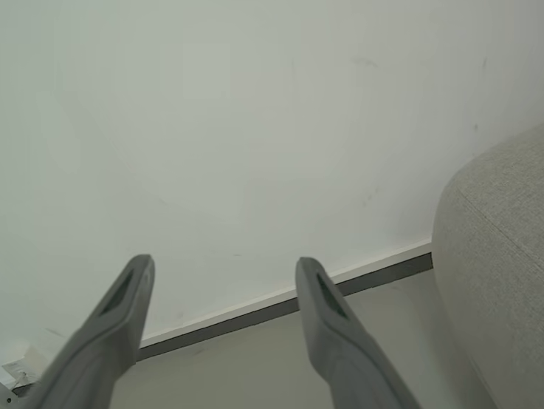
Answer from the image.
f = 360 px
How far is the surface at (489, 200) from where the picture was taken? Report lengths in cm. Approx. 36.7 centimeters.
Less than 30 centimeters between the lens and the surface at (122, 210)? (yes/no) No.
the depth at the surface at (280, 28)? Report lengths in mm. Approx. 570 millimeters.
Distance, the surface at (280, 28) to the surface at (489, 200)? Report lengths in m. Approx. 0.382 meters.
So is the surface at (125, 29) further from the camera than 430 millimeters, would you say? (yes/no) Yes.
